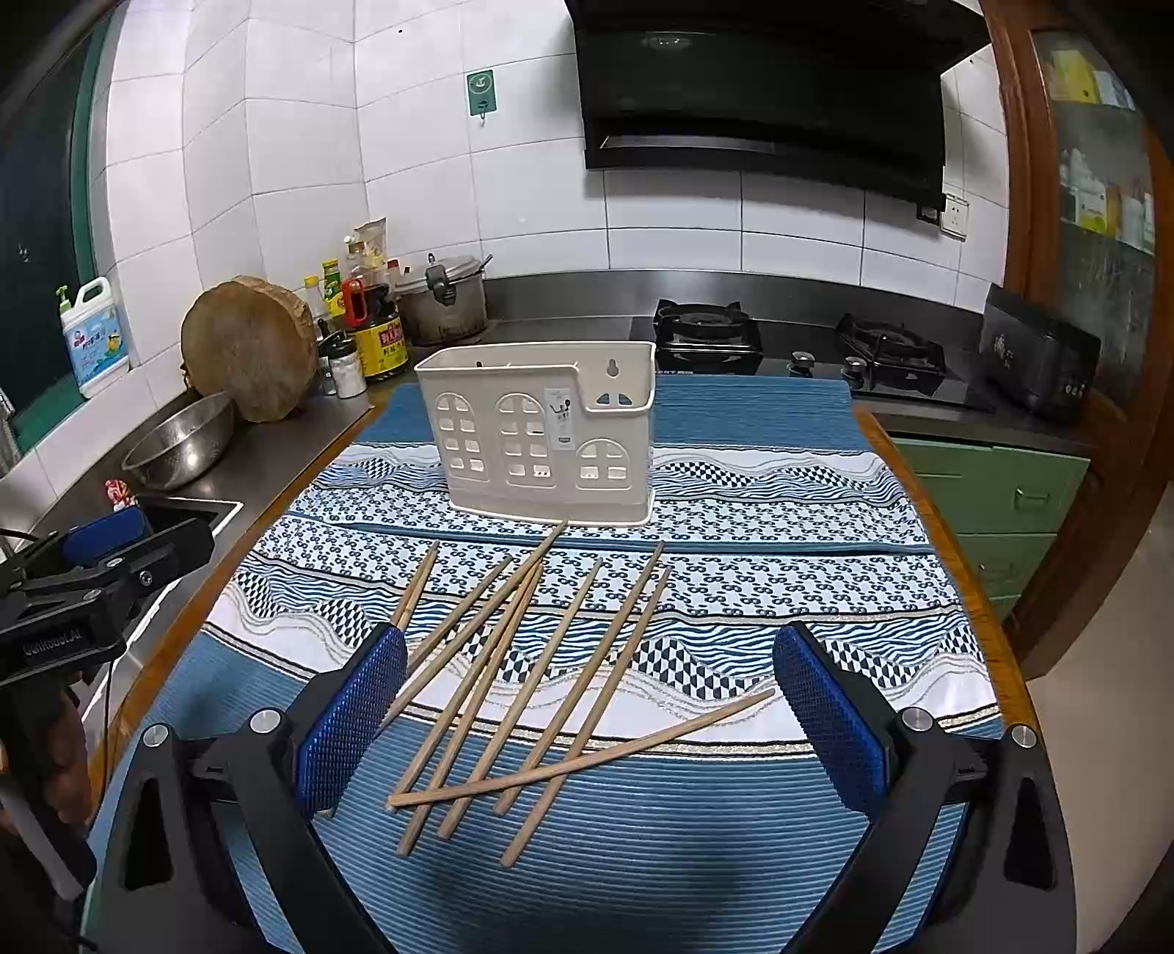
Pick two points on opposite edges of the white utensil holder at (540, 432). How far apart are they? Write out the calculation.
True size ≈ 15.5 cm
Edges: (535, 343), (535, 520)
Apparent size = 520 - 343 = 177 px
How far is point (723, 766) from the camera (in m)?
0.216
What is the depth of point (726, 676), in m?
0.265
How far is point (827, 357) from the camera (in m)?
0.783
